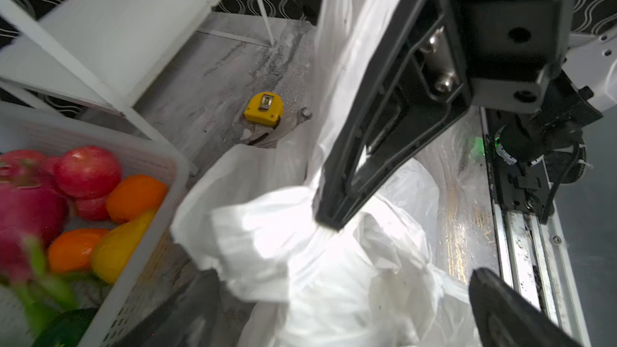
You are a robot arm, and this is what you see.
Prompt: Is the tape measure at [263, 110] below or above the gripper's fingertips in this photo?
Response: above

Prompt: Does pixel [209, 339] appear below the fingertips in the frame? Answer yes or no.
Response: yes

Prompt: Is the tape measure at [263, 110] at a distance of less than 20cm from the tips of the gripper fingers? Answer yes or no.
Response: no

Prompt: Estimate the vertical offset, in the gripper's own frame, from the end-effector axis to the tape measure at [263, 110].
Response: down by 7.5cm

